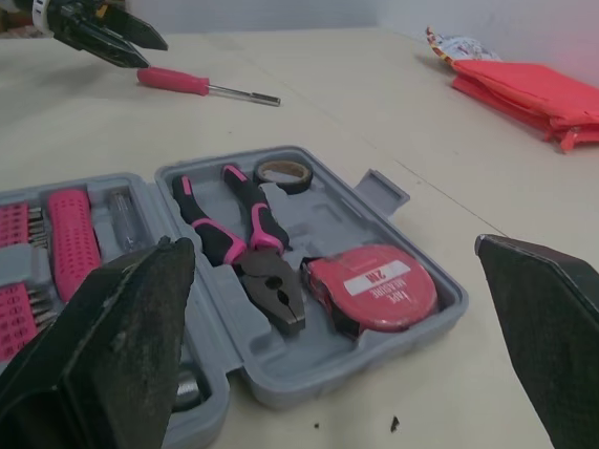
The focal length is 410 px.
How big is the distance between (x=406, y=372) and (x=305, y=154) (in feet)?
0.66

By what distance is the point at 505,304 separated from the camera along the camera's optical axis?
0.284ft

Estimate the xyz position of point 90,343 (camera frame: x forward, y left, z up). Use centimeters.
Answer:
(5.7, 2.9, -1.6)

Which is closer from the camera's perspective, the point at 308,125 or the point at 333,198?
the point at 333,198

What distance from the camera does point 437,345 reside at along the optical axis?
0.748 ft

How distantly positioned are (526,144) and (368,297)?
0.36m

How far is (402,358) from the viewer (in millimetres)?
221

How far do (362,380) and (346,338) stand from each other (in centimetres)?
2.3

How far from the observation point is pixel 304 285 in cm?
23.1

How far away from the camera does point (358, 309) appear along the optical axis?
20.3 centimetres

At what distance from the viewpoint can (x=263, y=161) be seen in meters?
0.34

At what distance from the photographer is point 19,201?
0.841 feet

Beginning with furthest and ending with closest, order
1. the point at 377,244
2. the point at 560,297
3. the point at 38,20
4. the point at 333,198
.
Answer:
the point at 38,20, the point at 333,198, the point at 377,244, the point at 560,297

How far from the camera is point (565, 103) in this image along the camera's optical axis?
0.48 m

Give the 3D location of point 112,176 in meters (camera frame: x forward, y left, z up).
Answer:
(0.283, 0.128, 0.033)

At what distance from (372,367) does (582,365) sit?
16.3cm

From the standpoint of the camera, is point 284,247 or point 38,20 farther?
point 38,20

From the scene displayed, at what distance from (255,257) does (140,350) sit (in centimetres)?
16.5

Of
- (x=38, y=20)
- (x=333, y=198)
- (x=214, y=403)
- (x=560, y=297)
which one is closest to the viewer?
(x=560, y=297)

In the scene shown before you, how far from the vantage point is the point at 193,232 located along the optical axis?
246 mm

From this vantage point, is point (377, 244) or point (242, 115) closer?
point (377, 244)

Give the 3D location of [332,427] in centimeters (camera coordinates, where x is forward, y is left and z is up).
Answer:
(19.0, -1.5, -9.4)

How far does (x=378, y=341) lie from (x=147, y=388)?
14.4 cm
